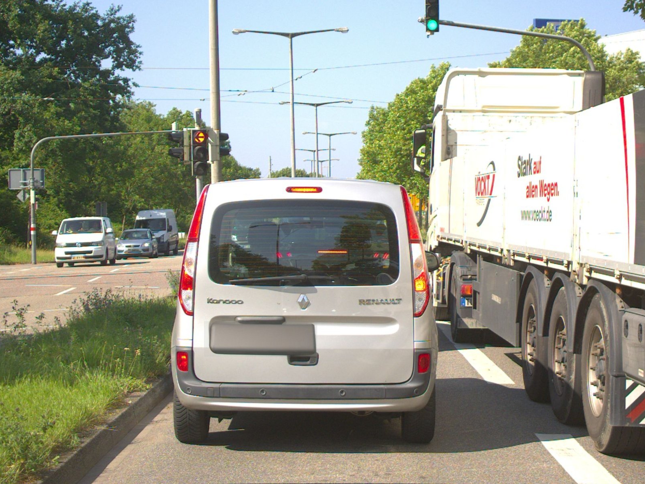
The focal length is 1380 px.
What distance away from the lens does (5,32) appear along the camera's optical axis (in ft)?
245

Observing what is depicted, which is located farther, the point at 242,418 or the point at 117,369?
the point at 117,369

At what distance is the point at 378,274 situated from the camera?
8.83m

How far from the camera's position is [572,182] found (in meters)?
9.82

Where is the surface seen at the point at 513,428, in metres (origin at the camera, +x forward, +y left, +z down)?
(10.15, -1.40, 1.36)

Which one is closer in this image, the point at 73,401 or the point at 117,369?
the point at 73,401

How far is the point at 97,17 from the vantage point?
3022 inches

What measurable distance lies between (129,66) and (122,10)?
144 inches

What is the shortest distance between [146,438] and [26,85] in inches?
2517

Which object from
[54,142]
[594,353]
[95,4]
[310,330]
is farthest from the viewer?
[95,4]

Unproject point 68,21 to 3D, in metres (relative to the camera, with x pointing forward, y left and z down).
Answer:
(76.35, 14.02, -12.10)

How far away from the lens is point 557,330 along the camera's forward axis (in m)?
10.8

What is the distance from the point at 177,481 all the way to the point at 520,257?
5.30 m

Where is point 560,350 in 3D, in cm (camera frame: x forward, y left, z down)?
(1048, -181, 82)

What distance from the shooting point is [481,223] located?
50.9 feet

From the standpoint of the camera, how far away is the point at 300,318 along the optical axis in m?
9.10

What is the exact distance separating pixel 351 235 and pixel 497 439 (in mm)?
1950

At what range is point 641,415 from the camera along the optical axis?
27.4 ft

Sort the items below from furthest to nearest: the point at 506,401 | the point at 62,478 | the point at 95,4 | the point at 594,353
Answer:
the point at 95,4, the point at 506,401, the point at 594,353, the point at 62,478

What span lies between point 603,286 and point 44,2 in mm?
69995

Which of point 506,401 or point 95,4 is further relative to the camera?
point 95,4

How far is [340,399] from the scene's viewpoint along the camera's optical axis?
28.4ft

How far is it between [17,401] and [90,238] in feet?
140
